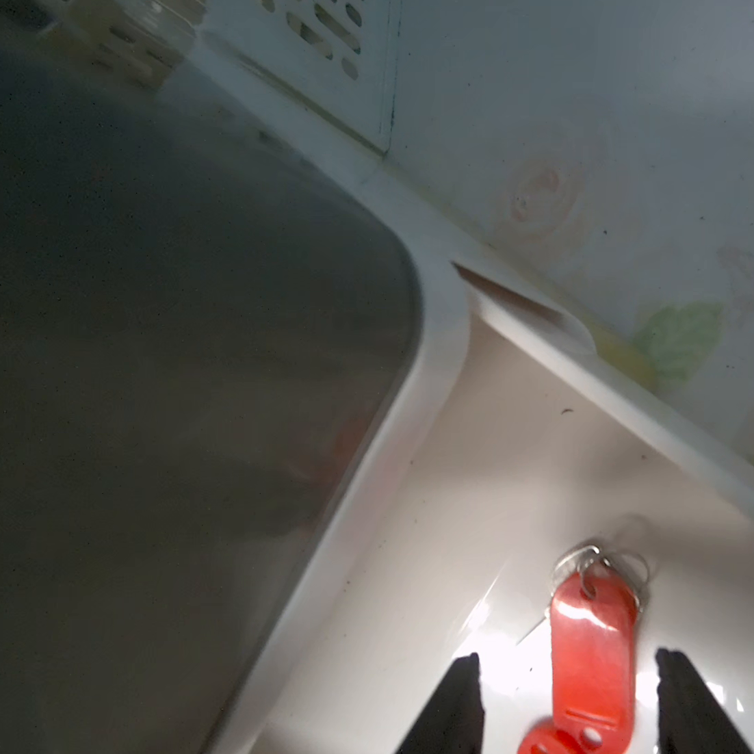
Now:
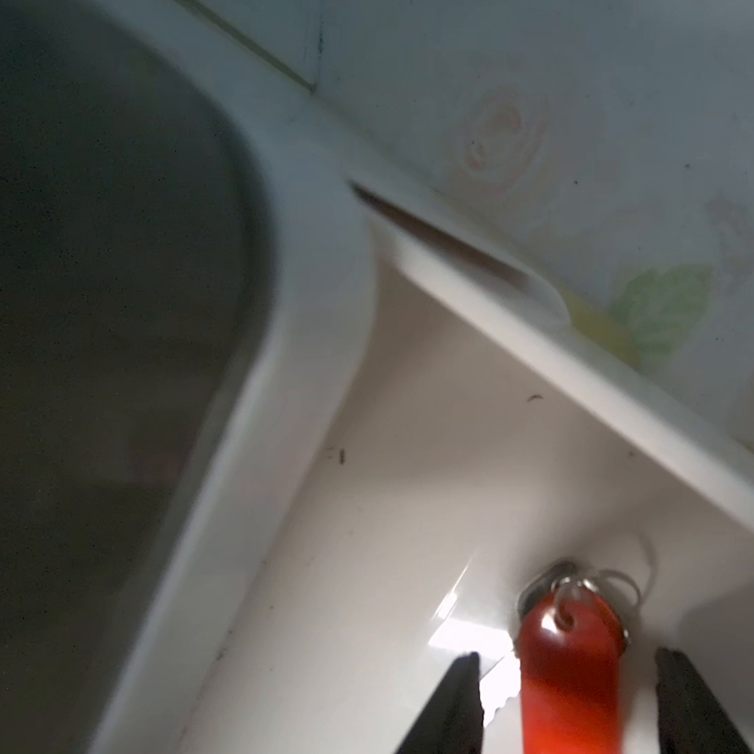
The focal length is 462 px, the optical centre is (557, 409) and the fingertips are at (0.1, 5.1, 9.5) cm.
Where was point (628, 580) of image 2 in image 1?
[640, 559]
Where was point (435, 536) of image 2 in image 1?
[484, 522]
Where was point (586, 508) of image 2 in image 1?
[606, 502]
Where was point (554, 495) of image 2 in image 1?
[579, 491]
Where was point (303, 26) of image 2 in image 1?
[379, 105]
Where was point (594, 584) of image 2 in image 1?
[612, 561]
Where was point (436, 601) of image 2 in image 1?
[484, 575]
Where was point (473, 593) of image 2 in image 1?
[513, 570]
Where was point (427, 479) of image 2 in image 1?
[479, 475]
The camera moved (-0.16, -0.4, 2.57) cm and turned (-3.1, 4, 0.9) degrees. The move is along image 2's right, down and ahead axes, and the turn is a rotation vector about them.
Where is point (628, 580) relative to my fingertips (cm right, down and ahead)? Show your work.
Match in image 1: (640, 559)
Lens distortion: small
With the camera's turn undone = (640, 559) rotated by (3.1, -4, -0.9) degrees = (608, 529)
Shift in y = 529 - 580 = -51 px
Pixels from centre = 529 - 409 = 120 px
Depth = (focal length * move down - pixels from centre * move ahead) / shift = (462 * (-0.4) - 120 * 2.57) / (-51) = (-184.8 - 308.4) / (-51) = -493.2 / (-51) = 9.7 cm
Right of the camera ~ 1.5 cm
Down from the camera ~ 3.3 cm
Offset = (right, down, depth) - fingertips = (1.5, 3.3, 9.7) - (0.1, 5.1, 9.5) = (1.4, -1.8, 0.2) cm
Between the fingers? maybe
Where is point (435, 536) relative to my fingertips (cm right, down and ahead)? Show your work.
Match in image 1: (484, 522)
Lens distortion: small
With the camera's turn undone = (484, 522) rotated by (3.1, -4, -0.9) degrees = (453, 499)
Shift in y = 499 - 536 = -37 px
Pixels from centre = 499 - 409 = 90 px
Depth = (focal length * move down - pixels from centre * move ahead) / shift = (462 * (-0.4) - 90 * 2.57) / (-37) = (-184.8 - 231.3) / (-37) = -416.1 / (-37) = 11.2 cm
Right of the camera ~ -3.0 cm
Down from the camera ~ 2.9 cm
Offset = (right, down, depth) - fingertips = (-3.0, 2.9, 11.2) - (0.1, 5.1, 9.5) = (-3.1, -2.2, 1.7) cm
Between the fingers? no
